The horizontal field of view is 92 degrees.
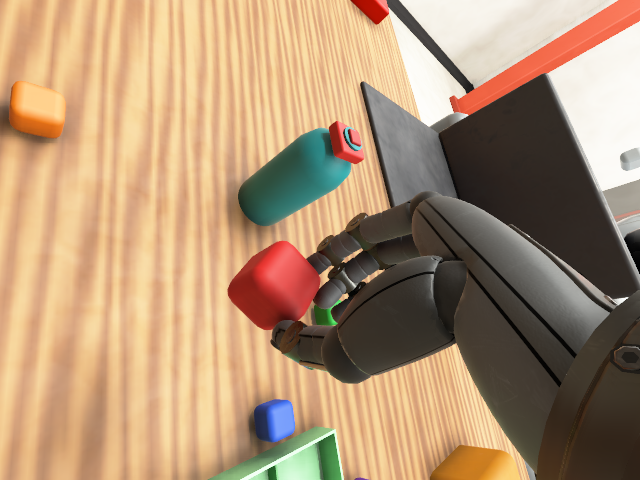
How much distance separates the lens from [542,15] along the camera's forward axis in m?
4.39

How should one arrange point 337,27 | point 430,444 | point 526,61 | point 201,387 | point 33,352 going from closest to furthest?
point 33,352
point 201,387
point 430,444
point 337,27
point 526,61

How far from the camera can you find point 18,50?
0.28 m

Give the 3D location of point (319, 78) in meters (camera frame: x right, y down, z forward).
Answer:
(-0.001, -0.334, 0.642)

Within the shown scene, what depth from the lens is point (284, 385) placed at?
366mm

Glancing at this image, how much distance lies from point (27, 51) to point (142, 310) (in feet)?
0.86

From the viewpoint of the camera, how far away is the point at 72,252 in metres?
0.27

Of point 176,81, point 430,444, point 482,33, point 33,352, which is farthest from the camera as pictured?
point 482,33

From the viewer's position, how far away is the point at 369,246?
14.9 centimetres

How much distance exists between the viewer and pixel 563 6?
14.138 feet

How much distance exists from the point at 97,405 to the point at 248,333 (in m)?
0.15

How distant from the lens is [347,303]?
0.16 m

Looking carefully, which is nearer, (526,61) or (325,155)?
(325,155)

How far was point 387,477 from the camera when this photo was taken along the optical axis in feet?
1.42

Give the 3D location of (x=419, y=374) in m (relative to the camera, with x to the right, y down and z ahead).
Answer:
(0.180, 0.244, 0.562)

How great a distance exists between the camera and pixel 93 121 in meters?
0.31

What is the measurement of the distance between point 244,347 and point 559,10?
6.26 m

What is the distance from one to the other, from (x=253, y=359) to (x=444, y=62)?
5.79 meters

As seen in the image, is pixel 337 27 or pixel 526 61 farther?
pixel 526 61

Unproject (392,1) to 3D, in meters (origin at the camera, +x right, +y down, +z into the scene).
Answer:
(0.887, -2.919, 3.798)

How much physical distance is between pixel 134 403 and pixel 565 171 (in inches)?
38.44

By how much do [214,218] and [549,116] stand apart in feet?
2.94

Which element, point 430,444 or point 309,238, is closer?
point 309,238
